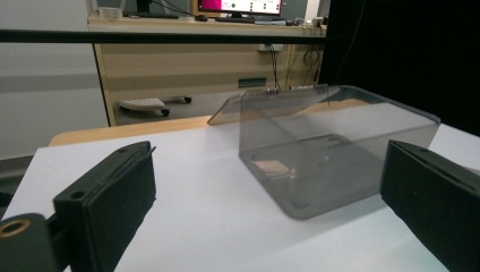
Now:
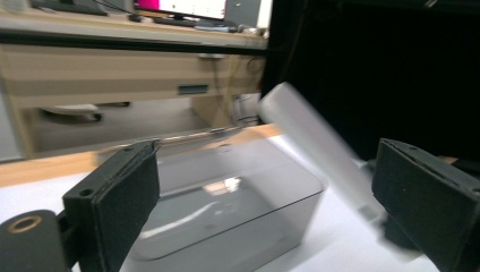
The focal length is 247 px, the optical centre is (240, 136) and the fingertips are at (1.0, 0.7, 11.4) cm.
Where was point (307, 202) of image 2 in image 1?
[423, 132]
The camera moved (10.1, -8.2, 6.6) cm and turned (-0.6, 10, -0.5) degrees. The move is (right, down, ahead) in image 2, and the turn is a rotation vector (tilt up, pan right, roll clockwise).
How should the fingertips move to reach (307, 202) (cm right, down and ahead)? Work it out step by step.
Match in image 1: (423, 132)
Lens distortion: small
Corrected for the turn = (423, 132) rotated by (0.6, -10, 0.5) degrees = (363, 131)
Shift in y = 131 - 202 = -71 px
Pixels from centre = 131 - 136 = -5 px
Depth = (focal length × move down - pixels from centre × move ahead) / shift = (247 × (-8.2) - (-5) × 6.6) / (-71) = (-2025.4 - (-33)) / (-71) = -1992.4 / (-71) = 28.1 cm
Right of the camera = (x - centre x) × depth / focal length = (307 - 240) × 28.1 / 247 = 7.6 cm
Down from the camera = (y - centre y) × depth / focal length = (202 - 136) × 28.1 / 247 = 7.5 cm
Offset = (right, down, depth) - fingertips = (7.6, 7.5, 28.1) - (1.0, 0.7, 11.4) = (6.6, 6.8, 16.7) cm
Would the fingertips close on that exact spot? no
